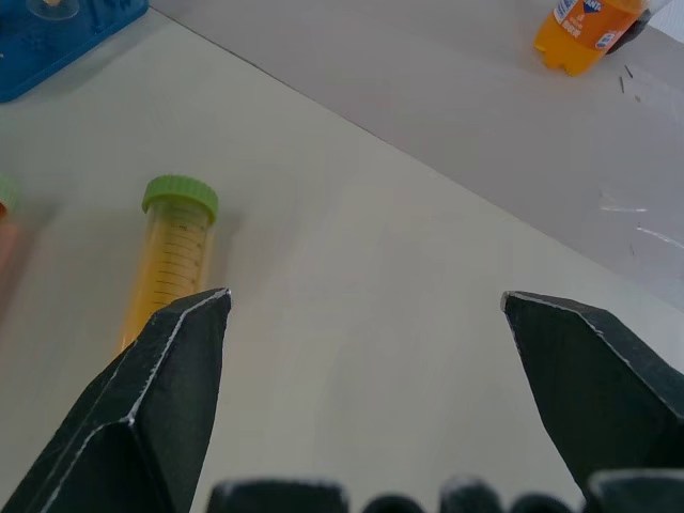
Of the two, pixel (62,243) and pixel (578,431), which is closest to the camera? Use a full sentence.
Looking at pixel (62,243) and pixel (578,431), the camera sits closer to pixel (578,431).

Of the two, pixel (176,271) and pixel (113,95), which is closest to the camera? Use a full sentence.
Looking at pixel (176,271) and pixel (113,95), the camera sits closer to pixel (176,271).

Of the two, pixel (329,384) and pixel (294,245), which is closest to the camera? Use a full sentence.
Looking at pixel (329,384) and pixel (294,245), the camera sits closer to pixel (329,384).

